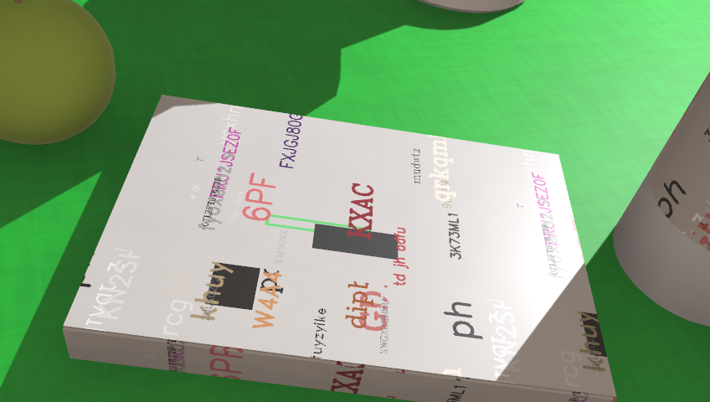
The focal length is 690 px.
The distance from the camera to the book near 342,262 is 27.7 centimeters.
The distance from the camera to the surface at 107,207 is 30.4 centimeters.
The distance from the camera to the surface at 388,146 is 33.2 centimeters.
The distance from the camera to the surface at 258,153 is 31.5 centimeters.
The distance from the camera to the surface at 671,286 is 30.3 centimeters.
The distance from the camera to the surface at 414,383 is 25.1 centimeters.
